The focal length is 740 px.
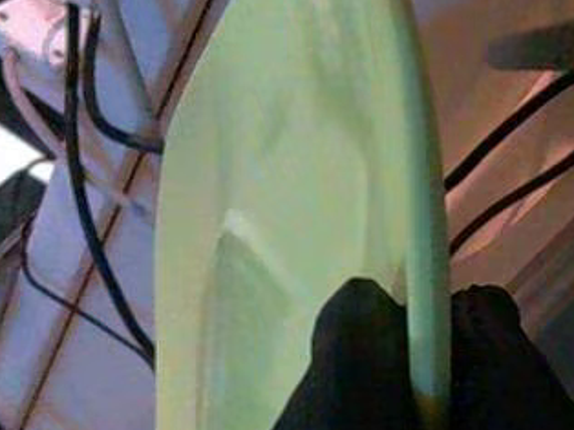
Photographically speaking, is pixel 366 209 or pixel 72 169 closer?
pixel 366 209

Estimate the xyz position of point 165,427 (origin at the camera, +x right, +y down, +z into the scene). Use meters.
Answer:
(-0.041, 0.073, 0.251)

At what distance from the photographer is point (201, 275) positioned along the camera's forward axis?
236mm

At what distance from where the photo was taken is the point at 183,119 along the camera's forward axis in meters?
0.239

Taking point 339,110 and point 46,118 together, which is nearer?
point 339,110

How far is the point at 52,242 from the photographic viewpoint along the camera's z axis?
475mm

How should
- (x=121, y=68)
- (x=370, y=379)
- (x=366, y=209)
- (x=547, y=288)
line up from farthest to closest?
(x=121, y=68) > (x=547, y=288) > (x=366, y=209) > (x=370, y=379)

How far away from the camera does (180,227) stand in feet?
0.831

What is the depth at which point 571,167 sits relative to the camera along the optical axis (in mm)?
346

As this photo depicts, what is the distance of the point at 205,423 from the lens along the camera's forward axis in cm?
22.4

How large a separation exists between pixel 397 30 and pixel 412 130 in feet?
0.048

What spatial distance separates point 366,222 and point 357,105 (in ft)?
0.071

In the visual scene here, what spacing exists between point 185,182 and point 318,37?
4.27 inches

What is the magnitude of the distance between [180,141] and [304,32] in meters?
0.102

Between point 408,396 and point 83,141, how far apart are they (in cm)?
37.3

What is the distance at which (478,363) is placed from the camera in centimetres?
7.2

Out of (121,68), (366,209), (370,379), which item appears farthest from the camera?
(121,68)

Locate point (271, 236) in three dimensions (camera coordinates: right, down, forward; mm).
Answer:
(-4, 6, 184)

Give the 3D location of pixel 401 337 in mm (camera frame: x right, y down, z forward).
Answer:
(12, 13, 77)

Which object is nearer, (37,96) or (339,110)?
(339,110)

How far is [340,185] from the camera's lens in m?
0.146

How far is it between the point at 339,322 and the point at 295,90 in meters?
0.094

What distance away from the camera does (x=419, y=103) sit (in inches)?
3.24
